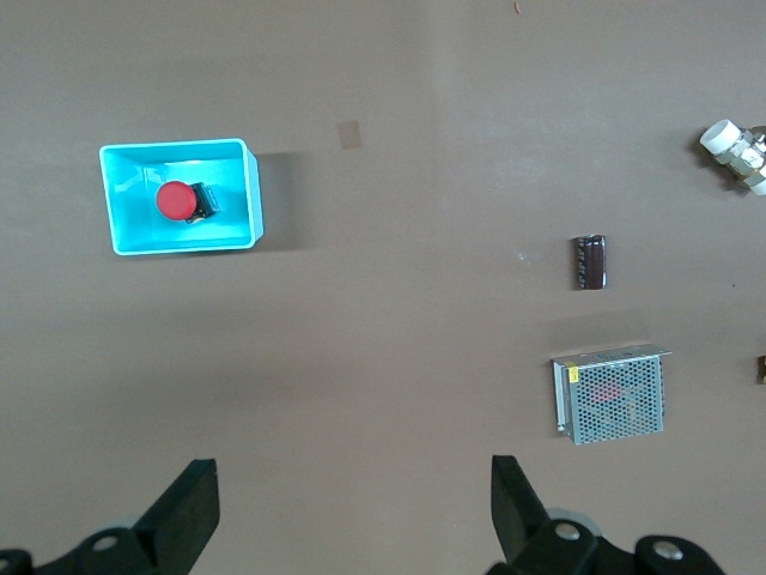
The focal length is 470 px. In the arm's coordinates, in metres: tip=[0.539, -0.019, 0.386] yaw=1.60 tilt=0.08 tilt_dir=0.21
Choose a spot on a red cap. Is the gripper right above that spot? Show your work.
Red cap: pixel (176, 198)
Where the gripper would land: (373, 288)
Error right in the picture ≈ -0.191 m
Error up in the picture ≈ 0.107 m
Picture right, in the arm's axes = (cos(yaw), sin(yaw)) = (cos(1.60), sin(1.60)) = (-0.029, 1.000)
Picture up, in the arm's axes = (-sin(yaw), cos(yaw)) = (-1.000, -0.029)
Move = error right × picture right + error up × picture up = -0.191 × (-0.029, 1.000) + 0.107 × (-1.000, -0.029) = (-0.101, -0.194) m
New position = tip + move = (0.539, -0.019) + (-0.101, -0.194) = (0.438, -0.213) m
Length of the move = √((-0.101)² + (-0.194)²) = 0.219 m
Lined up (within 0.02 m)? 0.219 ≥ 0.02, so no
